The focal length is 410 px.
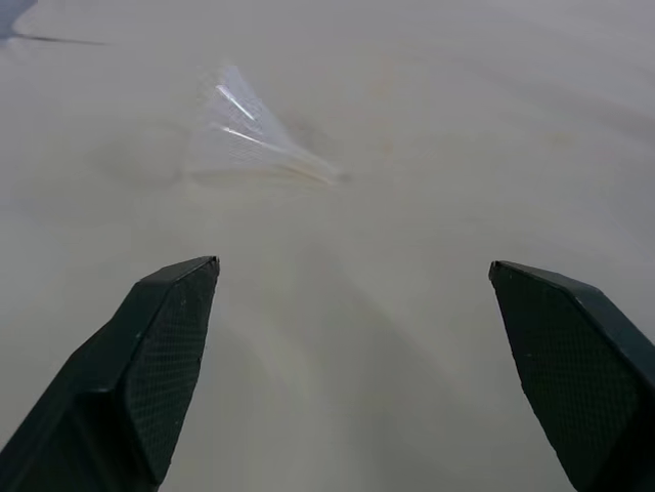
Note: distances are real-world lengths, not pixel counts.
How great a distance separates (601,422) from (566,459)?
0.012 m

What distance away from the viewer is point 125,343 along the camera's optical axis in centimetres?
6.1

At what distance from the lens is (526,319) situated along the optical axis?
84 millimetres

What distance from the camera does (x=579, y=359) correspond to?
67 millimetres

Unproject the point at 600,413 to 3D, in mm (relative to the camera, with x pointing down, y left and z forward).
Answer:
(26, -43, 62)

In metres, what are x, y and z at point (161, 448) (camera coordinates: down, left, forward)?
(0.034, 0.028, 0.067)

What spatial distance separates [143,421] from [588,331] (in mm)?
72

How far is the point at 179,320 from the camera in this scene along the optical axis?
7.4cm

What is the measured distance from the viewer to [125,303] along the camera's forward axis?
0.068 metres

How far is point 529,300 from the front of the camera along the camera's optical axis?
84 mm

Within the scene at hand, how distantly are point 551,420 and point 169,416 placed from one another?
0.069 metres

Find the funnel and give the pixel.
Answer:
(255, 138)

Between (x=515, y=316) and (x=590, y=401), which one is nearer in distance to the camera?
(x=590, y=401)

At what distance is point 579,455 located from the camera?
0.216 feet

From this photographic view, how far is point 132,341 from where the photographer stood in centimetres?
6.1
